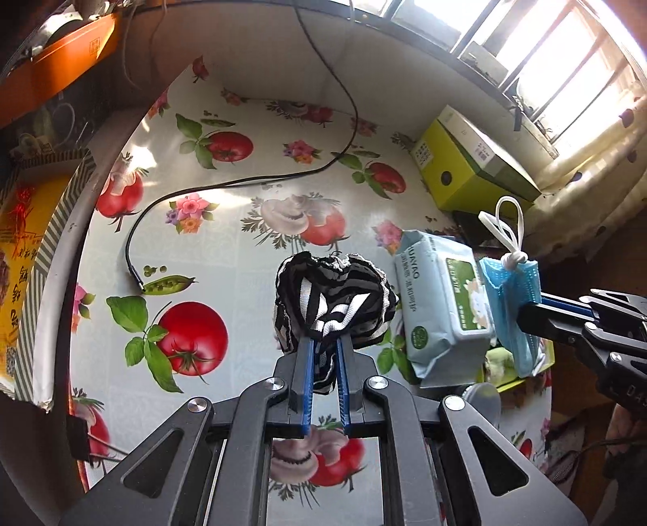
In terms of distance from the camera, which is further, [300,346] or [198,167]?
[198,167]

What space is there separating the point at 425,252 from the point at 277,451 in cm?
24.4

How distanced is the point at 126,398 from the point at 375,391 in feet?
0.716

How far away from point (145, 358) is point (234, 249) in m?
0.140

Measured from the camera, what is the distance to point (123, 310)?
17.8 centimetres

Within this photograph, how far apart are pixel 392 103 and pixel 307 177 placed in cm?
25.1

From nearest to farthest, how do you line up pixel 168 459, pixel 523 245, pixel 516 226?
pixel 168 459 < pixel 516 226 < pixel 523 245

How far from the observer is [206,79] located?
280mm

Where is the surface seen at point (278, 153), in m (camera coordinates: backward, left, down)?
(-0.316, 0.061, -0.165)

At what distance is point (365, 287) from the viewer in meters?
0.122

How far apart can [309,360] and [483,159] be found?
1.208ft

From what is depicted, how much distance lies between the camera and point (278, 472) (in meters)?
0.166

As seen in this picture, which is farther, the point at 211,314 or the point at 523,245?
the point at 523,245

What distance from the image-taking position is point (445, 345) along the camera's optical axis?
0.207m

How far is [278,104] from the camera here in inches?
14.33

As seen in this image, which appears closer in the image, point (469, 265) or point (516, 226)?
point (469, 265)

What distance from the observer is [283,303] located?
0.120 m

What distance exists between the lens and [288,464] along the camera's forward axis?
172 mm

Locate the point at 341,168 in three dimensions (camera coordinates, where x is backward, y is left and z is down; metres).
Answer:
(-0.344, -0.029, -0.152)

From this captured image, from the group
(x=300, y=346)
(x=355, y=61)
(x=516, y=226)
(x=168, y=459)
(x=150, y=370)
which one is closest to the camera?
(x=168, y=459)

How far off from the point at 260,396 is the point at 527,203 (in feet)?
1.951

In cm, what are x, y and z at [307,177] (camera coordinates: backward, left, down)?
(-31.4, 1.8, -12.5)

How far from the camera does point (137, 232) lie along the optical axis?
0.207m
